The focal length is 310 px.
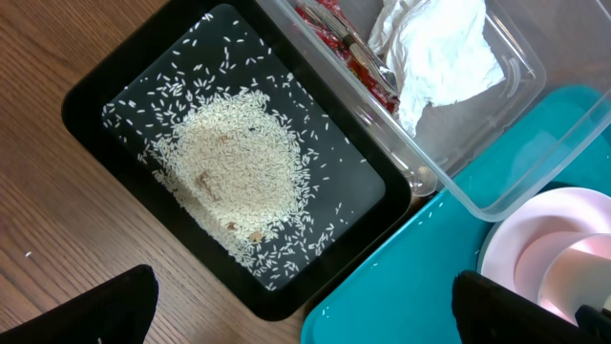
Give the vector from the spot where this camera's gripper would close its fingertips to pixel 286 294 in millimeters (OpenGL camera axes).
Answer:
(-20, -93, -226)

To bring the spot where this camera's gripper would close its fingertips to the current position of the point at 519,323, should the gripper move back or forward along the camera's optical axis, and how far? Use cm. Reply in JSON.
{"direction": "back", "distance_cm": 2.8}

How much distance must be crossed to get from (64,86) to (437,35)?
0.351 metres

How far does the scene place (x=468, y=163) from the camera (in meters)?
0.322

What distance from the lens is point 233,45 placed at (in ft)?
0.972

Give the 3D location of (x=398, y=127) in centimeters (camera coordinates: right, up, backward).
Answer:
(8.1, 4.0, -27.5)

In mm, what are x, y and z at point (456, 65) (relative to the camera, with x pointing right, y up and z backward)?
(145, 104, -298)

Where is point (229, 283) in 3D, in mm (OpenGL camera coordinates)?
(-76, -107, -301)

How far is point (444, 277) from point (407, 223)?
8.2 centimetres

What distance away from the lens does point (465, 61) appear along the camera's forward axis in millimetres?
300

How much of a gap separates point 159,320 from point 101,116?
21.4cm

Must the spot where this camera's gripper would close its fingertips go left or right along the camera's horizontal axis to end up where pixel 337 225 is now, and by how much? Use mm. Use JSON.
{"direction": "right", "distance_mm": 33}

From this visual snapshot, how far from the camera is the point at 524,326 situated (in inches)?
2.59

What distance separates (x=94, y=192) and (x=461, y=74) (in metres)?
0.378

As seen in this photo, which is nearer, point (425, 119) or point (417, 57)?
point (417, 57)

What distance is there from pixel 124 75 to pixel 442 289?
390 mm

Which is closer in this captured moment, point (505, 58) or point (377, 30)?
point (377, 30)

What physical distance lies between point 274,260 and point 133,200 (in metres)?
0.153

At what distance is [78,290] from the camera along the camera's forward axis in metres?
0.310

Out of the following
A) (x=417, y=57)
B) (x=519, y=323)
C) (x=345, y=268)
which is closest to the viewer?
(x=519, y=323)

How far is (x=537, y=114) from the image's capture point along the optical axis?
0.328m

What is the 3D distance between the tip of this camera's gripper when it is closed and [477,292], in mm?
49

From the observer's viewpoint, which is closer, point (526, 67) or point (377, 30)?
point (377, 30)

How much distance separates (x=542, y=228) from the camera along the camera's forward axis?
332 millimetres

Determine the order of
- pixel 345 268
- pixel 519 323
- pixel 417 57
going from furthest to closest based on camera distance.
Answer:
pixel 345 268
pixel 417 57
pixel 519 323

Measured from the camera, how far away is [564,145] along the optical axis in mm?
333

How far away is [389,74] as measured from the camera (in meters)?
0.272
